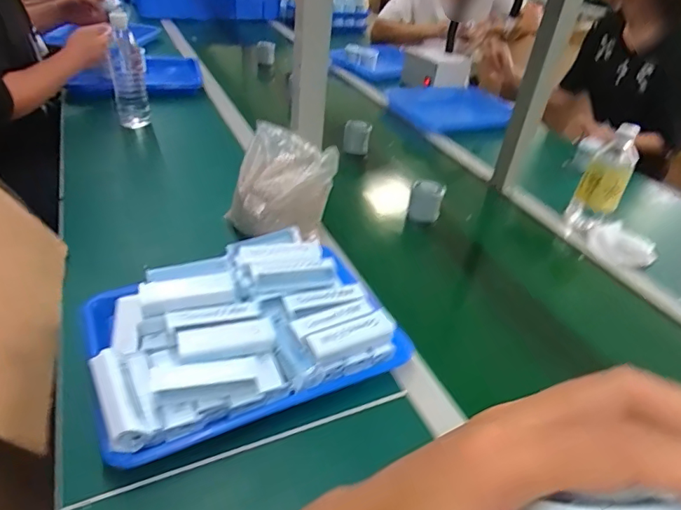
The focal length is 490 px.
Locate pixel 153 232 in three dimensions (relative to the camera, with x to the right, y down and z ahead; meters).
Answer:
(-0.559, -0.066, 1.453)

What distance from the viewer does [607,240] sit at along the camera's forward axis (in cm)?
85.7

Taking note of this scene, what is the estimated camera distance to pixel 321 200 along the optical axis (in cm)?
71.1

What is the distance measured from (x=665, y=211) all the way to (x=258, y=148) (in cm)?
122.5

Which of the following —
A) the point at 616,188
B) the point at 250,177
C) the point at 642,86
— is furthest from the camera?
the point at 642,86

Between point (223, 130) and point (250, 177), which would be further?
point (223, 130)

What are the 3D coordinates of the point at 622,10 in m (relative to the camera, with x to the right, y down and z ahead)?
(0.765, -0.662, 1.317)

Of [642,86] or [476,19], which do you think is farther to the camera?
[476,19]

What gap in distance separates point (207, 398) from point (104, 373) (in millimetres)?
105

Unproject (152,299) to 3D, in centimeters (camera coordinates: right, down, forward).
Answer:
(-20.6, 4.9, 53.3)

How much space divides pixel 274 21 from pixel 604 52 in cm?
141.5

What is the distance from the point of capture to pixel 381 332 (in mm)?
552

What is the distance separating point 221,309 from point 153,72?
1173 millimetres

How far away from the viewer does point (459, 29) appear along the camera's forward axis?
1.899 metres

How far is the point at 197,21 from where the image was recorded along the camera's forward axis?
6.832 ft

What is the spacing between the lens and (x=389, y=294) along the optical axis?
134.9 cm

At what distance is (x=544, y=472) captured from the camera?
147 millimetres

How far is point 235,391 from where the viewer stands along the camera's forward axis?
0.490m

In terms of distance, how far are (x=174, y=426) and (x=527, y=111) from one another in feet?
2.632

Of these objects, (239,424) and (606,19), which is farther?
(606,19)

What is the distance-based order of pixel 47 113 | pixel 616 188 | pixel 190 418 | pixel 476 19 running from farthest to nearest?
pixel 476 19
pixel 47 113
pixel 616 188
pixel 190 418

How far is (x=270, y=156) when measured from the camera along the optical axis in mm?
732

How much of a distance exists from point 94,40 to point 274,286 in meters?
0.945
